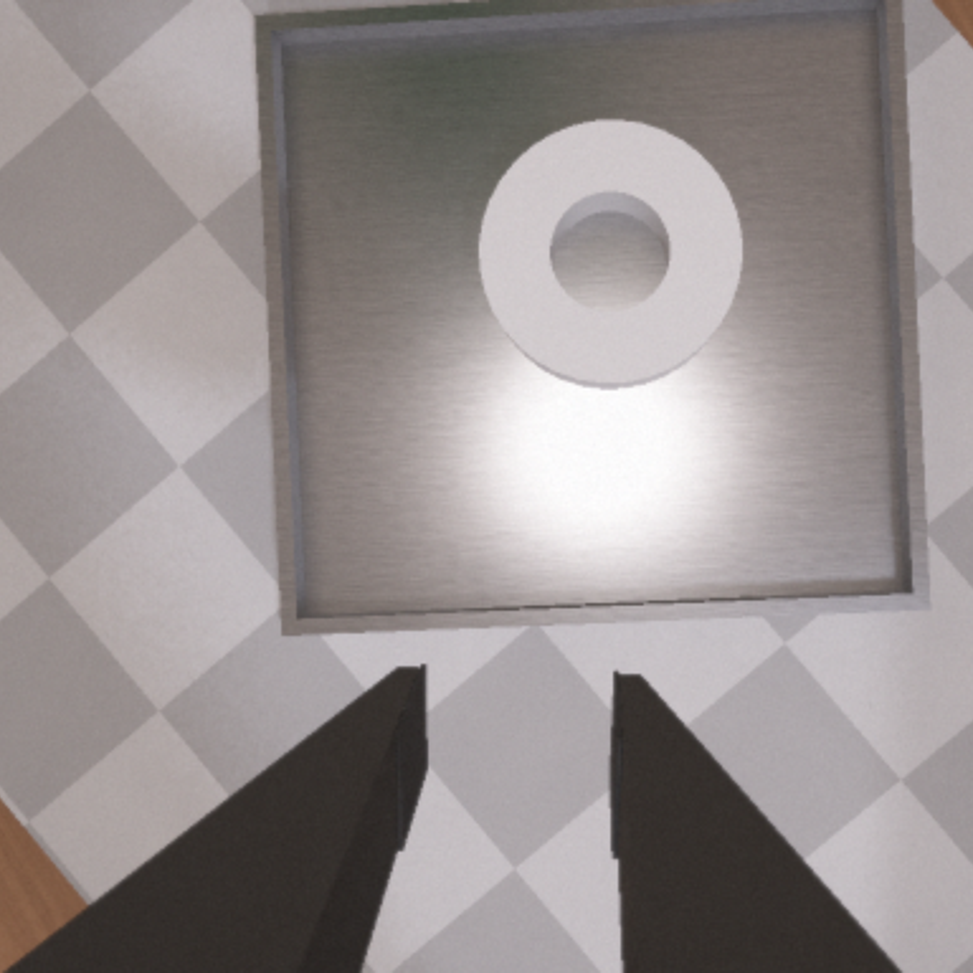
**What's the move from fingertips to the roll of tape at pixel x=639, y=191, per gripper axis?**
Right by 0.022 m; up by 0.072 m; forward by 0.155 m

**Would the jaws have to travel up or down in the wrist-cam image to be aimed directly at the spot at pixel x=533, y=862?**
Down

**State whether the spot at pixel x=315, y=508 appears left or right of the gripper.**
Left

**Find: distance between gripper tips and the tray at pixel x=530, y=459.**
About 0.156 m

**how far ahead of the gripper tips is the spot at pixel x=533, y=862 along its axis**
About 0.128 m

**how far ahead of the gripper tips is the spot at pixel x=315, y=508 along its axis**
About 0.153 m

